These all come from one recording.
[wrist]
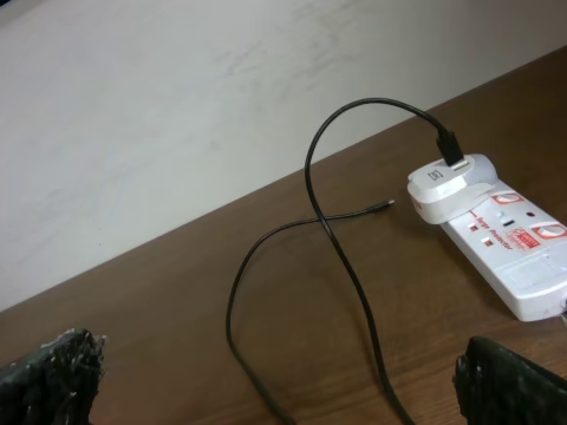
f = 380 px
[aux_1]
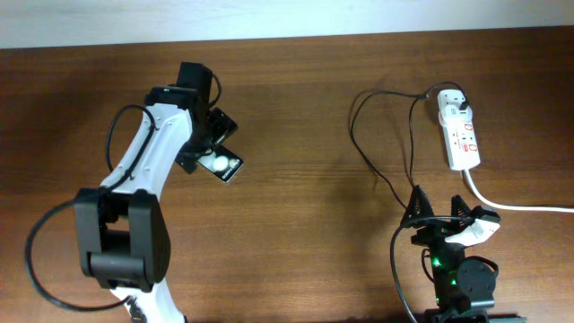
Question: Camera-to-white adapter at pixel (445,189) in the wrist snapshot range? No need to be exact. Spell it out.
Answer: thirty-two centimetres

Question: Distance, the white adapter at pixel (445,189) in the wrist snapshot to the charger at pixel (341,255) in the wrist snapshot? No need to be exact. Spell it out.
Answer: twelve centimetres

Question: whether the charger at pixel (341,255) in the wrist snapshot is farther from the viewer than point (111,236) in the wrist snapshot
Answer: no

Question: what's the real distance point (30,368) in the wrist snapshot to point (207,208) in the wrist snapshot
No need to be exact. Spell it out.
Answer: fifty-eight centimetres

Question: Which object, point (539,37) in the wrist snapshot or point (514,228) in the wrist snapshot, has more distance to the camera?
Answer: point (539,37) in the wrist snapshot

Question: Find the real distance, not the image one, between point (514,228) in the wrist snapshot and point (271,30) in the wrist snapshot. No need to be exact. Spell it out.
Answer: forty-one centimetres

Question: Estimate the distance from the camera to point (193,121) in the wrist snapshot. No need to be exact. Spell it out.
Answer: fifty-seven centimetres

